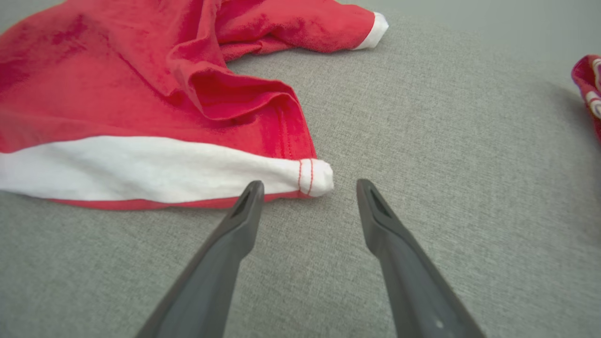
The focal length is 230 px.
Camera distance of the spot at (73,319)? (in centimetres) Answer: about 11.1 cm
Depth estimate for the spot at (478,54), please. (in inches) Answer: about 9.0 in
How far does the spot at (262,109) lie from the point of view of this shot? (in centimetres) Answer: about 14.6 cm
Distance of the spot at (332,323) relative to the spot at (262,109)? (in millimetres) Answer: about 124 mm
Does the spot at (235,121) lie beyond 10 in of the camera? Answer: nope
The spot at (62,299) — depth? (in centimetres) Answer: about 11.5 cm
